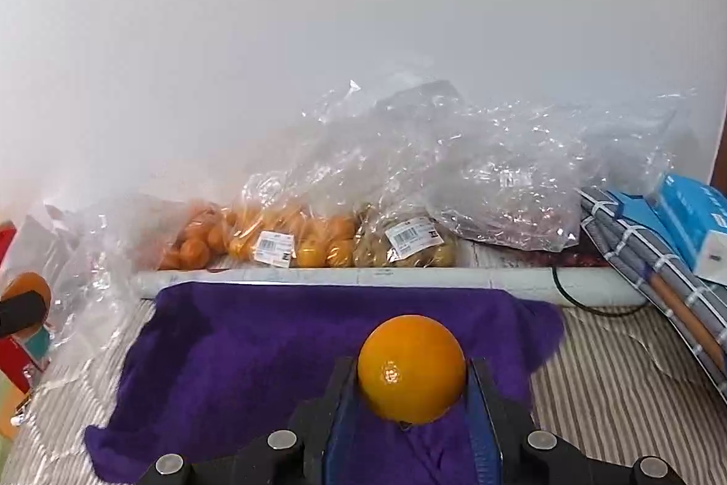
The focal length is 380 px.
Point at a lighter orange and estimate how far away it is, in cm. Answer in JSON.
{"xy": [412, 367], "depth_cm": 10.5}
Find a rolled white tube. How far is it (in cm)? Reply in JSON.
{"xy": [379, 277], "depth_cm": 34.8}
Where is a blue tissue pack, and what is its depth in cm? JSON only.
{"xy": [711, 235], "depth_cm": 27.8}
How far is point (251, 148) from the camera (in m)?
0.439
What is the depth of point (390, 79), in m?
0.396
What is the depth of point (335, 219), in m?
0.422
